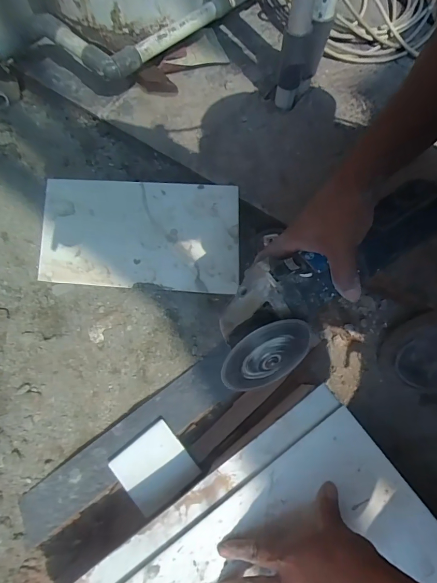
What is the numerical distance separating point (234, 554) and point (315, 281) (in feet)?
0.94

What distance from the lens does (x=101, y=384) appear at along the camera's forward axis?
0.54 metres

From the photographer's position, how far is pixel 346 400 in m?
0.52

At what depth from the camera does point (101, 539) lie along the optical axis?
473mm

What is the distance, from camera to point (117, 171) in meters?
0.65

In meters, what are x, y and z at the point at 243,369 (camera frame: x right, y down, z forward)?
(0.023, 0.073, 0.351)

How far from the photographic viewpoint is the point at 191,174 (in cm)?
60.7

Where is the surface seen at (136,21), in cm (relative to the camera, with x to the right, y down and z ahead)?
(-14.4, -47.6, 66.2)

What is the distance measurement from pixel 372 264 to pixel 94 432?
1.382 feet

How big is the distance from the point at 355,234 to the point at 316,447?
0.798 ft

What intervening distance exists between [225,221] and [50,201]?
0.26 m

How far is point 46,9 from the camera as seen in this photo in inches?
27.05

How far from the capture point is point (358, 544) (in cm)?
32.8

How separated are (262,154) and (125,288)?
30.5cm

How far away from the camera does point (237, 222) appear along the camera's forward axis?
22.36 inches

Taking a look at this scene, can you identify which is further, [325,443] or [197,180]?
[197,180]

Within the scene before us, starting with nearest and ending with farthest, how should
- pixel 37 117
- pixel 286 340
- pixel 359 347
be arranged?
pixel 286 340, pixel 359 347, pixel 37 117

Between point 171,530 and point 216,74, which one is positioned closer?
point 171,530

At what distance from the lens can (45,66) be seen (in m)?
0.72

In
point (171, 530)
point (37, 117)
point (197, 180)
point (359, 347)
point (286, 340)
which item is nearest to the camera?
point (286, 340)

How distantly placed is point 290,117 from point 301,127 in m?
0.03

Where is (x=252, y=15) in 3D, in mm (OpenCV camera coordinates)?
(68, -549, 747)

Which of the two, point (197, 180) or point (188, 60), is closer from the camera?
point (197, 180)
